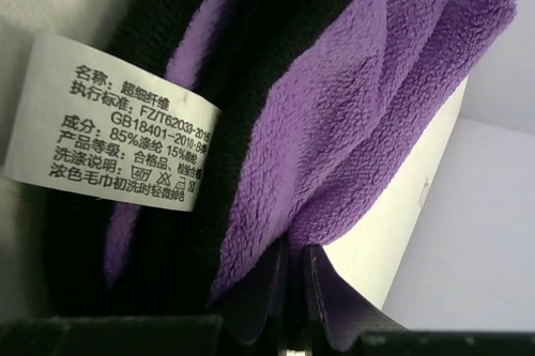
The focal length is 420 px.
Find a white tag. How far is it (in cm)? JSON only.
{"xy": [105, 129], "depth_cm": 6.3}
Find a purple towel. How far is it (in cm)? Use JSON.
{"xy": [480, 9], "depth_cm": 12.7}
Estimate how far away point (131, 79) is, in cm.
6.5
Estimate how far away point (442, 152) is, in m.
0.782
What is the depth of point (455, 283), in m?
0.721
